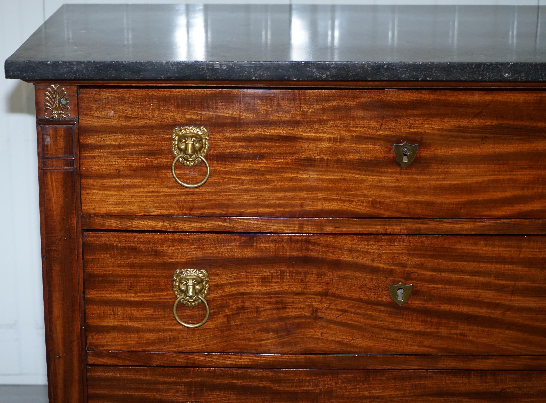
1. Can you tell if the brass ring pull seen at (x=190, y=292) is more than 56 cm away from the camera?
yes
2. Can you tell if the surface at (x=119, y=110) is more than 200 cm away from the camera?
no
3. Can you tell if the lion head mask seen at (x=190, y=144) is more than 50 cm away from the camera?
yes
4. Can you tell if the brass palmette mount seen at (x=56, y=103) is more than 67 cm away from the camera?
yes
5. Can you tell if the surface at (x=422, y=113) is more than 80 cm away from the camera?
yes
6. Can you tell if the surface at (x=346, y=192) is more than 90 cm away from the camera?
yes
